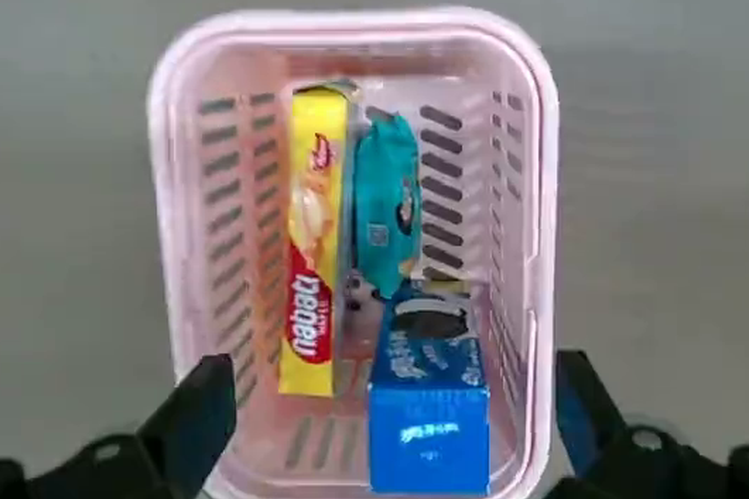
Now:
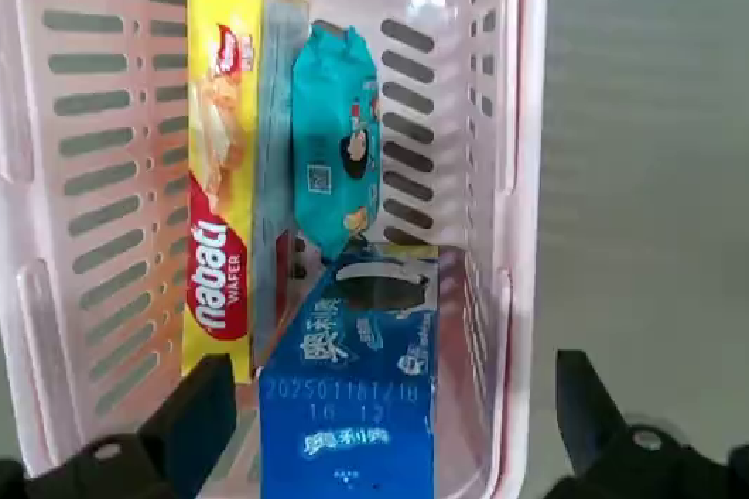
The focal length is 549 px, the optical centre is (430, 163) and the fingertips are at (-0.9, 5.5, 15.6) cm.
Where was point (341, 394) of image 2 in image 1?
[426, 399]
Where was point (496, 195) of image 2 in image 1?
[525, 259]
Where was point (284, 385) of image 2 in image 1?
[387, 395]
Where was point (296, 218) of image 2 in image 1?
[357, 265]
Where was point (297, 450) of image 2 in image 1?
[396, 439]
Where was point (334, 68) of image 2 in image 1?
[390, 152]
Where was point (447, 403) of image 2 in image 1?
[493, 404]
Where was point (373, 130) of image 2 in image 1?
[417, 194]
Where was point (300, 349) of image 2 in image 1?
[392, 370]
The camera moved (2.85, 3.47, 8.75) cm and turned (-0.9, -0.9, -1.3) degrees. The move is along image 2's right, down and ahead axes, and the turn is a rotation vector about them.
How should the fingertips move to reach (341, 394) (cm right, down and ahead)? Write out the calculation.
Same point in image 1: (426, 399)
Lens distortion: small
Corrected for the turn = (426, 399) rotated by (0.9, 0.9, 1.3) degrees = (429, 389)
Parallax in x = 429 − 341 = 88 px
Pixels from centre = 429 − 430 = -1 px
Depth = (focal length × move right − pixels from centre × move ahead) ÷ parallax = (549 × 2.85 − (-1) × 8.75) ÷ 88 = (1564.65 − (-8.75)) ÷ 88 = 1573.4 ÷ 88 = 17.9 cm
Right of the camera = (x − centre x) × depth ÷ focal length = (341 − 430) × 17.9 ÷ 549 = -2.9 cm
Down from the camera = (y − centre y) × depth ÷ focal length = (394 − 163) × 17.9 ÷ 549 = 7.5 cm
Offset = (right, down, depth) − fingertips = (-2.9, 7.5, 17.9) − (-0.9, 5.5, 15.6) = (-2.0, 2.0, 2.3) cm
Would the fingertips close on that exact spot? no
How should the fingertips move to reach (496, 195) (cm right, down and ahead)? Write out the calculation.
Same point in image 1: (525, 259)
Lens distortion: small
Corrected for the turn = (525, 259) rotated by (0.9, 0.9, 1.3) degrees = (532, 253)
Parallax in y = 253 − 195 = 58 px
Pixels from centre = 253 − 163 = 90 px
Depth = (focal length × move down − pixels from centre × move ahead) ÷ parallax = (549 × 3.47 − 90 × 8.75) ÷ 58 = (1905.03 − 787.5) ÷ 58 = 1117.53 ÷ 58 = 19.3 cm
Right of the camera = (x − centre x) × depth ÷ focal length = (496 − 430) × 19.3 ÷ 549 = 2.3 cm
Down from the camera = (y − centre y) × depth ÷ focal length = (195 − 163) × 19.3 ÷ 549 = 1.1 cm
Offset = (right, down, depth) − fingertips = (2.3, 1.1, 19.3) − (-0.9, 5.5, 15.6) = (3.2, -4.4, 3.7) cm
Would the fingertips close on that exact spot? no
